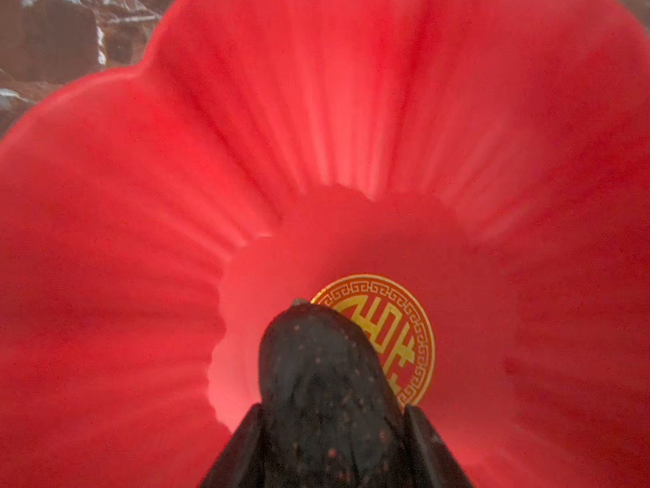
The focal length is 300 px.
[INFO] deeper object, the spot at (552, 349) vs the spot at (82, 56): spot at (82, 56)
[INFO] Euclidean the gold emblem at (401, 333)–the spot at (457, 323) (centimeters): 2.4
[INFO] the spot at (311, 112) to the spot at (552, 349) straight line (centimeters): 13.1
